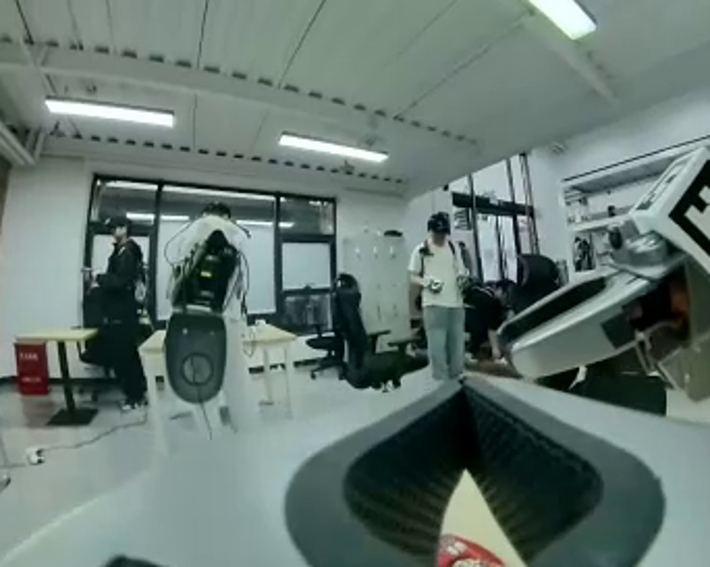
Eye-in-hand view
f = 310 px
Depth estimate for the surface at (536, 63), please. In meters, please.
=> 2.018
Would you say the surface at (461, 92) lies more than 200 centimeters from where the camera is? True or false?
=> true
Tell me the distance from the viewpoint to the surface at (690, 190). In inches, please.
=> 4.4
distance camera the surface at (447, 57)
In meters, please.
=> 2.161
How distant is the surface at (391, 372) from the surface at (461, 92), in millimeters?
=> 2733
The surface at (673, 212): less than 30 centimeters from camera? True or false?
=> true
